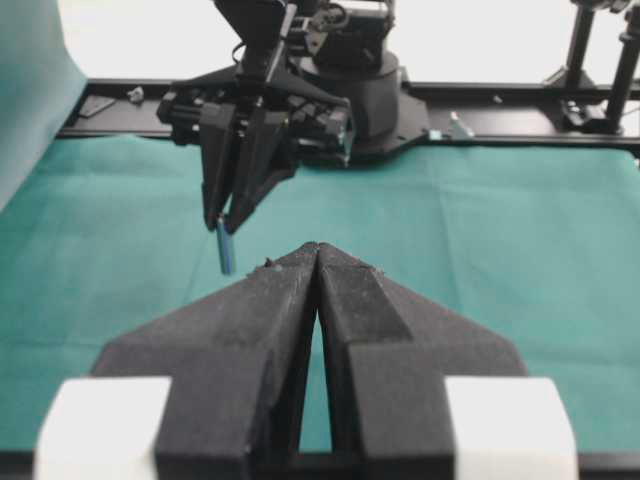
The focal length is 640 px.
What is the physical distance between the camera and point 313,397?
0.43 meters

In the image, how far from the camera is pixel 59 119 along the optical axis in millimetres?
749

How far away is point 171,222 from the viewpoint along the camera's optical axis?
62.0 cm

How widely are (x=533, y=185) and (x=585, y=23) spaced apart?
0.29 metres

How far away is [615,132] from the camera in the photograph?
2.473 ft

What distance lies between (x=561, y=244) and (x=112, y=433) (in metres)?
0.58

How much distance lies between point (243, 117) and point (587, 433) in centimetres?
30.7

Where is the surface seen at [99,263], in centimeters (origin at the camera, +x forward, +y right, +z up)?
(57.0, -18.8, -2.5)

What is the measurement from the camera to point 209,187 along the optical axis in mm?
378

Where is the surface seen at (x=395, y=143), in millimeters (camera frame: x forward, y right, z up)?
(695, 95, 101)

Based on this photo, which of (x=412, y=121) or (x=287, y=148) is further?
(x=412, y=121)

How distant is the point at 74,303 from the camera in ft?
1.74

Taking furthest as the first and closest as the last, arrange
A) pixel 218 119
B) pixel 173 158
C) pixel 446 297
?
1. pixel 173 158
2. pixel 446 297
3. pixel 218 119

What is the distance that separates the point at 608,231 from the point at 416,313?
1.923 feet

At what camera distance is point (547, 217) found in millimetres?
613

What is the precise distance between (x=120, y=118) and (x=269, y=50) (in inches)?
16.64

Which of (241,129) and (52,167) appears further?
(52,167)

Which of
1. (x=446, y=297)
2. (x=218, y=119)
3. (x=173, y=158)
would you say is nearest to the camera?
(x=218, y=119)

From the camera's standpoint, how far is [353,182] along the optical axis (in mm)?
667

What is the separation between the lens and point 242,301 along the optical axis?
3.10 inches

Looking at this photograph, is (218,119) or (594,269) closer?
(218,119)

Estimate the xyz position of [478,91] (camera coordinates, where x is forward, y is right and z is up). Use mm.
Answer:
(835, 223, 190)

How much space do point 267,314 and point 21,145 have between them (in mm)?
686
